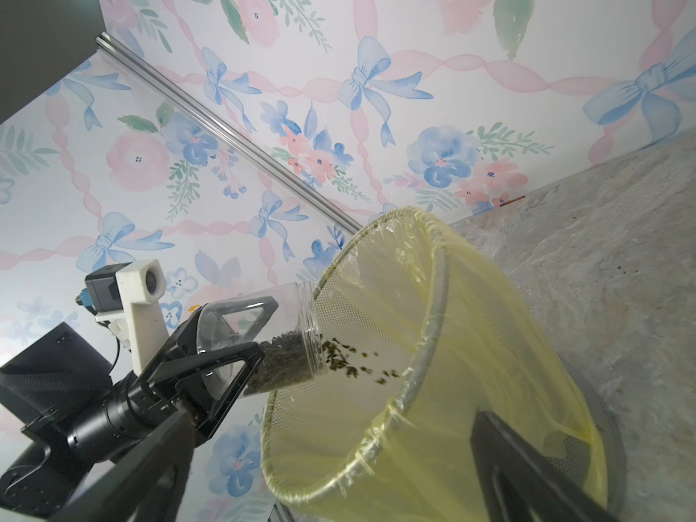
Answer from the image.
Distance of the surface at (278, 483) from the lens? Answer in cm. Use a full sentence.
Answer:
The surface at (278, 483) appears at a camera distance of 22.0 centimeters.
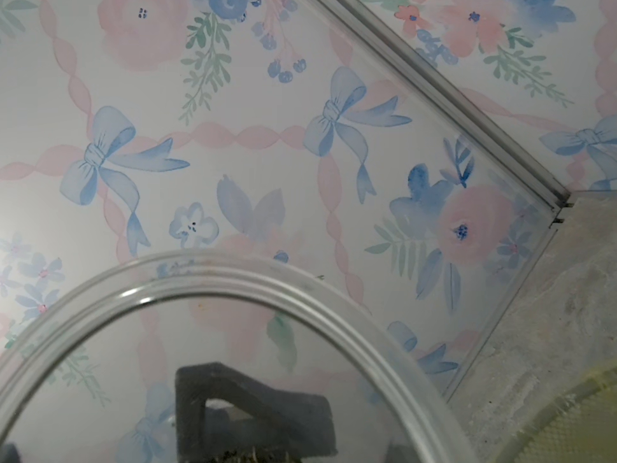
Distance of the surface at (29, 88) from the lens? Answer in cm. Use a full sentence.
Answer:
The surface at (29, 88) appears at a camera distance of 52.3 centimeters.
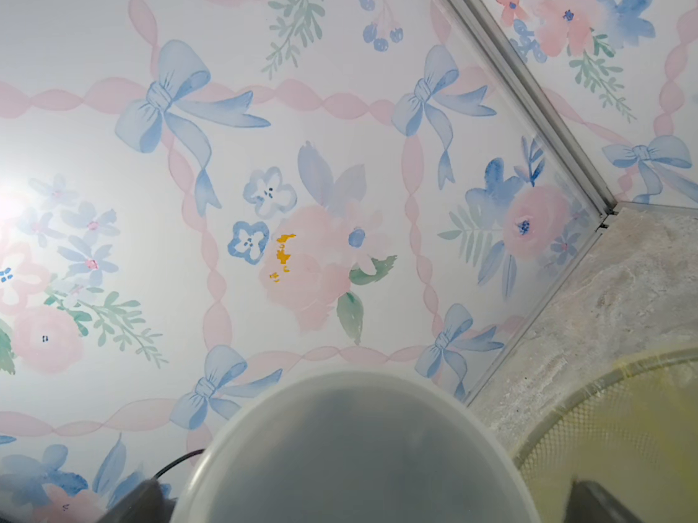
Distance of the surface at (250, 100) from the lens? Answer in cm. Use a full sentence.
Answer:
The surface at (250, 100) appears at a camera distance of 58.3 centimeters.
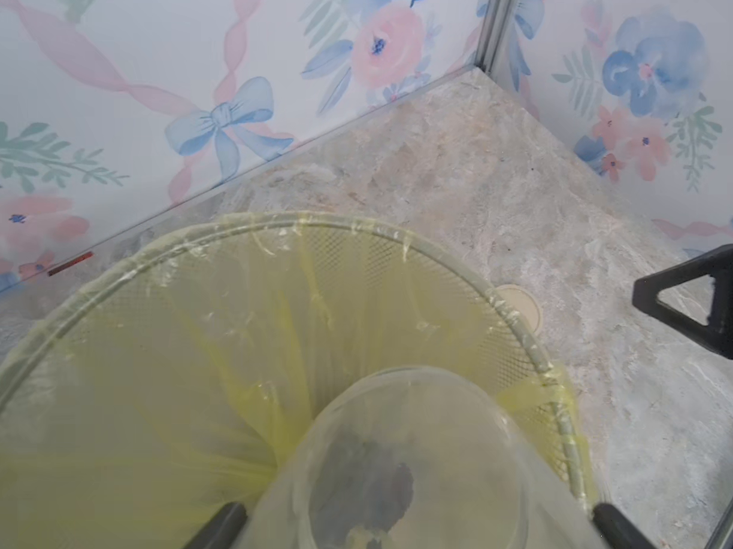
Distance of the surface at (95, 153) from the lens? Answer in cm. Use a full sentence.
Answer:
The surface at (95, 153) appears at a camera distance of 50.1 centimeters.
